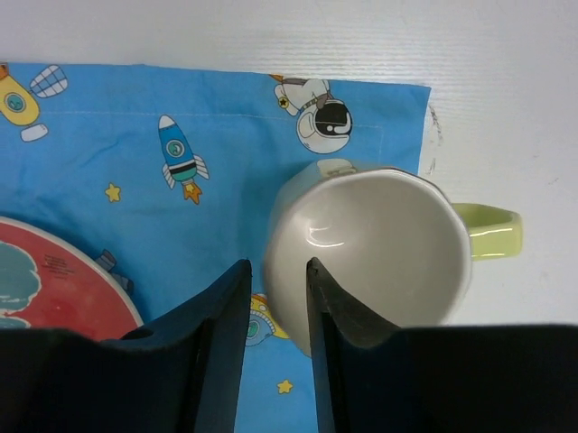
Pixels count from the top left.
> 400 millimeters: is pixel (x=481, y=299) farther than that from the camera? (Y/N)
N.
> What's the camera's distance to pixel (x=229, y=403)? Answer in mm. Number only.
103
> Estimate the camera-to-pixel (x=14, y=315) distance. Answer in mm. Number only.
243
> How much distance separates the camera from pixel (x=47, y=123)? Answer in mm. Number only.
221
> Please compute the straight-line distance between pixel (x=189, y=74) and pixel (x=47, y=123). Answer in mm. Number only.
94
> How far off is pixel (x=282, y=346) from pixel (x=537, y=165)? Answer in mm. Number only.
226
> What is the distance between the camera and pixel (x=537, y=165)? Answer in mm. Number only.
249
